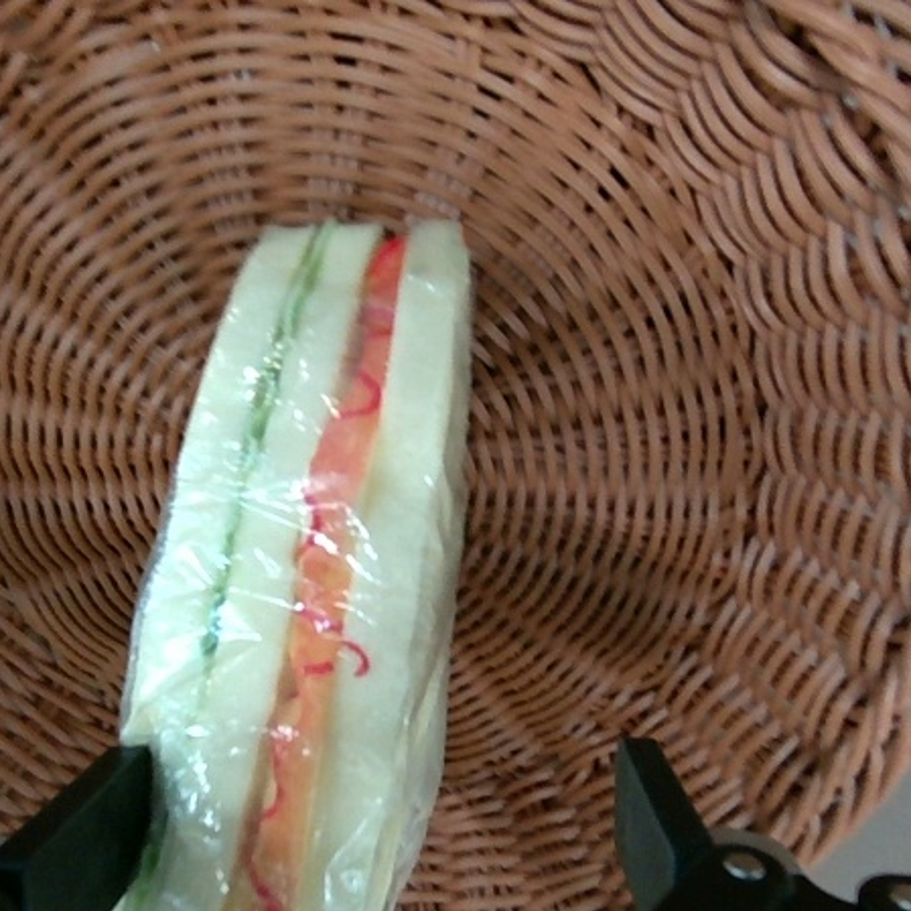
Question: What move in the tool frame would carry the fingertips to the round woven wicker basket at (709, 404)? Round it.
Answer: Go 3 inches right, 3 inches up and 2 inches forward.

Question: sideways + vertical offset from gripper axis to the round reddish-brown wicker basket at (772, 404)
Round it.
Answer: You'd move 4 inches right and 3 inches up.

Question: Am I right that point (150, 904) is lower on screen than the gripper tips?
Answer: Yes.

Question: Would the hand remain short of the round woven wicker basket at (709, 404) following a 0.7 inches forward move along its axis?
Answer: yes

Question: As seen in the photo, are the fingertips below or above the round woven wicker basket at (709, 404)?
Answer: In the photo, the fingertips are below the round woven wicker basket at (709, 404).

